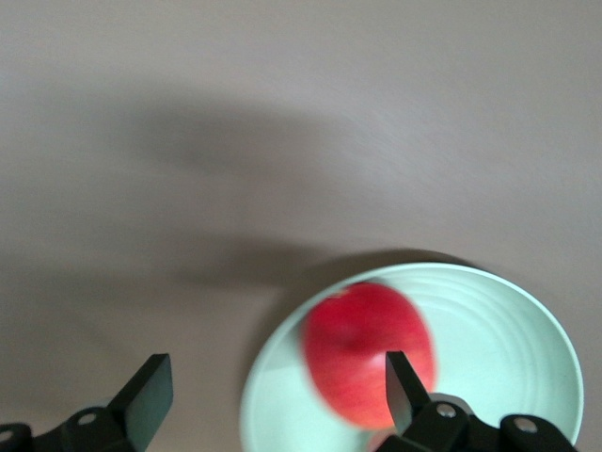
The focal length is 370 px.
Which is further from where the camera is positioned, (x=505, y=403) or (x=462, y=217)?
(x=505, y=403)

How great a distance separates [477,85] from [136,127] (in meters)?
0.209

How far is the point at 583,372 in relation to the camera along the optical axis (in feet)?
0.860

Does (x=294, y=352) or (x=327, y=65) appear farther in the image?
(x=294, y=352)

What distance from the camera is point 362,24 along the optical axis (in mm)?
211

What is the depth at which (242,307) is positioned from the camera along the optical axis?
0.813 feet

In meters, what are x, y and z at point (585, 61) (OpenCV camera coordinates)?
(0.169, -0.099, 0.217)

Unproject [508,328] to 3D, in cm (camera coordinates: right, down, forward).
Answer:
(13.8, 6.8, 24.3)

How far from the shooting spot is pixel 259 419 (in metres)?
0.249

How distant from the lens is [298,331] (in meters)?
0.241

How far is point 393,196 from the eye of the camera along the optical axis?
23.2 centimetres

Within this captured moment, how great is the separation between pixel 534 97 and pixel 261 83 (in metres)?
0.167

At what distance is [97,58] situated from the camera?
21.3 cm

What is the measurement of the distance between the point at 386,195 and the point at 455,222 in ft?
0.163

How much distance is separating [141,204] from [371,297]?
0.504 feet

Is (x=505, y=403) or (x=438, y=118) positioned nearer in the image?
(x=438, y=118)

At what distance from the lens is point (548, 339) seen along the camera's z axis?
238mm
